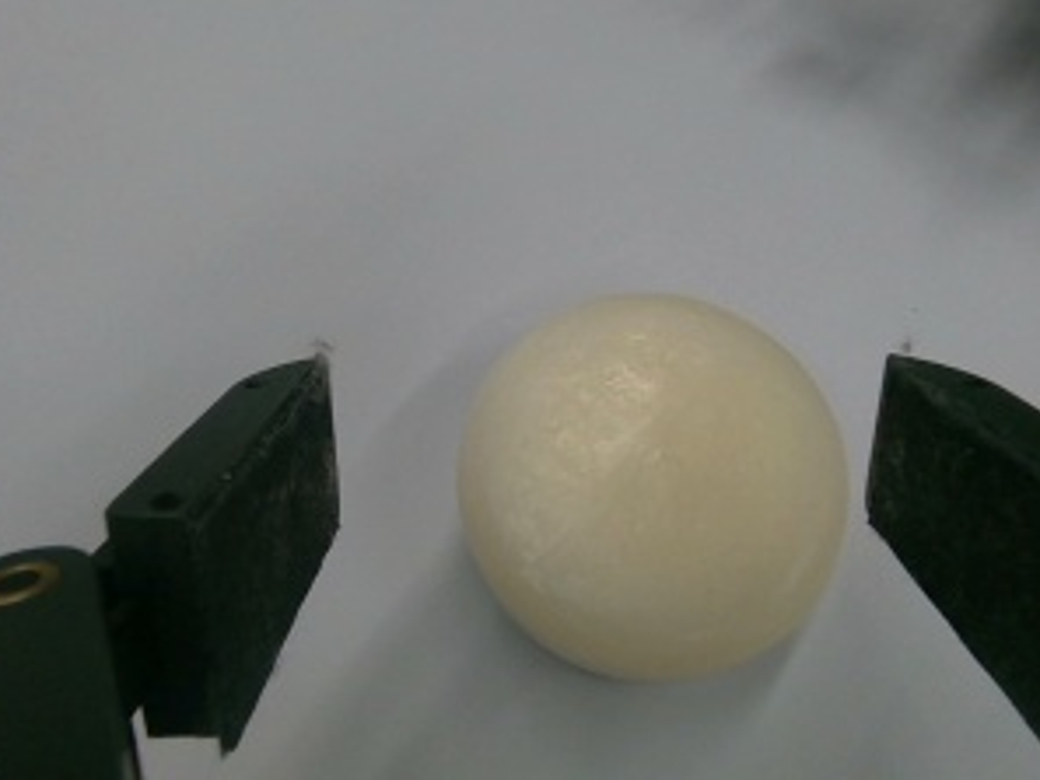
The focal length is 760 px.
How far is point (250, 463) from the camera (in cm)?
7.6
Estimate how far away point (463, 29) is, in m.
0.23
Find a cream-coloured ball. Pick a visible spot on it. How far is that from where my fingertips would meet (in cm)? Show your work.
Where the fingertips would meet: pixel (590, 411), depth ≈ 11.4 cm
Cream-coloured ball: pixel (656, 480), depth ≈ 12.1 cm
Ahead = object depth - fingertip depth = 12.1 - 11.4 = 0.7 cm
Right of the fingertips ≈ 1.1 cm
Down from the fingertips ≈ 1.2 cm
Total distance = sqrt(ahead^2 + right^2 + down^2) = sqrt(0.7^2 + 1.1^2 + 1.2^2) = 1.8 cm
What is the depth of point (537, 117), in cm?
21.0
